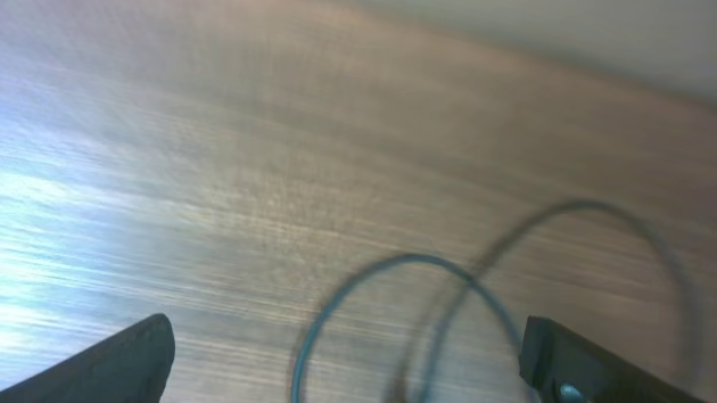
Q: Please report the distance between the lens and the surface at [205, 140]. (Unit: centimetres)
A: 20.8
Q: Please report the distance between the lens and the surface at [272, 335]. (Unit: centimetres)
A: 19.0
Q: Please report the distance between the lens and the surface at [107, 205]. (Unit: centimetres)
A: 18.8
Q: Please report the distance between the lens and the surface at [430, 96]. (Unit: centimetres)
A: 25.2
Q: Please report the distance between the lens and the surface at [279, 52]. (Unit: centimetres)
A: 23.4
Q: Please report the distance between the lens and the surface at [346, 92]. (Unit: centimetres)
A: 23.7
